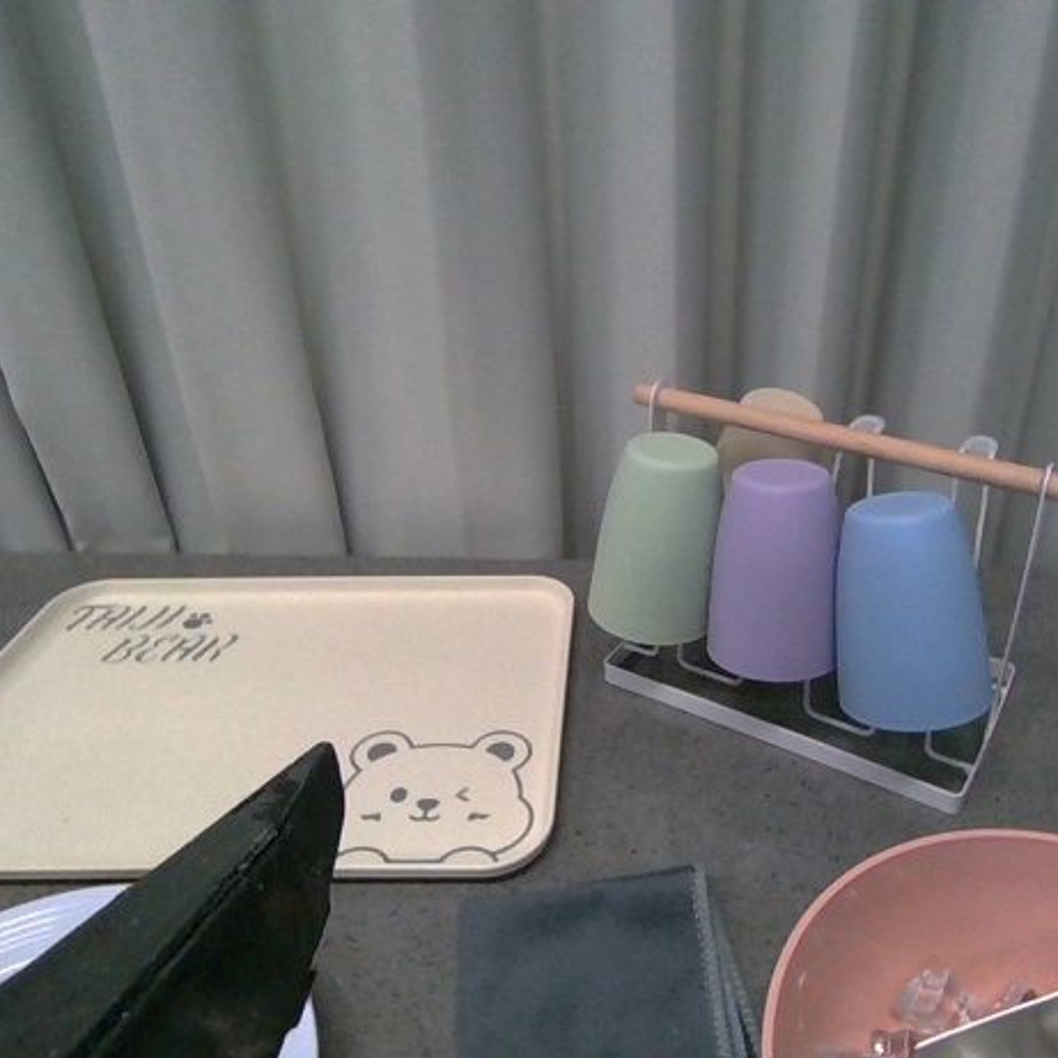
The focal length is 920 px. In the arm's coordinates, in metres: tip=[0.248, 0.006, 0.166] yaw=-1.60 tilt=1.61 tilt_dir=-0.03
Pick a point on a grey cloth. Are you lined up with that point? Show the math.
Grey cloth: pixel (602, 992)
Where the gripper would land, going straight down: below the picture
Offset right in the picture ≈ -0.027 m
Offset up in the picture ≈ 0.181 m
Picture right, in the arm's axes = (cos(yaw), sin(yaw)) = (cos(-1.60), sin(-1.60)) = (-0.029, -1.000)
Picture up, in the arm's axes = (-sin(yaw), cos(yaw)) = (1.000, -0.029)
Move = offset right * picture right + offset up * picture up = -0.027 * (-0.029, -1.000) + 0.181 * (1.000, -0.029) = (0.182, 0.022) m
Target = tip + move = (0.248, 0.006) + (0.182, 0.022) = (0.430, 0.028) m
Length of the move = sqrt(0.182^2 + 0.022^2) = 0.183 m
Lined up (within 0.02 m)? 0.183 >= 0.02, so no
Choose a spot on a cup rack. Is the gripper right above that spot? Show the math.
Cup rack: pixel (932, 767)
Where the gripper would land, going straight down: below the picture
Offset right in the picture ≈ 0.154 m
Offset up in the picture ≈ 0.316 m
Picture right, in the arm's axes = (cos(yaw), sin(yaw)) = (cos(-1.60), sin(-1.60)) = (-0.029, -1.000)
Picture up, in the arm's axes = (-sin(yaw), cos(yaw)) = (1.000, -0.029)
Move = offset right * picture right + offset up * picture up = 0.154 * (-0.029, -1.000) + 0.316 * (1.000, -0.029) = (0.312, -0.163) m
Target = tip + move = (0.248, 0.006) + (0.312, -0.163) = (0.560, -0.157) m
Length of the move = sqrt(0.312^2 + (-0.163)^2) = 0.352 m
Lined up (within 0.02 m)? 0.352 >= 0.02, so no
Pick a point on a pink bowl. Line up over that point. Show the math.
Pink bowl: pixel (999, 907)
Where the gripper would land, going straight down: below the picture
Offset right in the picture ≈ 0.132 m
Offset up in the picture ≈ 0.175 m
Picture right, in the arm's axes = (cos(yaw), sin(yaw)) = (cos(-1.60), sin(-1.60)) = (-0.029, -1.000)
Picture up, in the arm's axes = (-sin(yaw), cos(yaw)) = (1.000, -0.029)
Move = offset right * picture right + offset up * picture up = 0.132 * (-0.029, -1.000) + 0.175 * (1.000, -0.029) = (0.171, -0.137) m
Target = tip + move = (0.248, 0.006) + (0.171, -0.137) = (0.419, -0.131) m
Length of the move = sqrt(0.171^2 + (-0.137)^2) = 0.219 m
Lined up to begin with (within 0.02 m)? 0.219 >= 0.02, so no
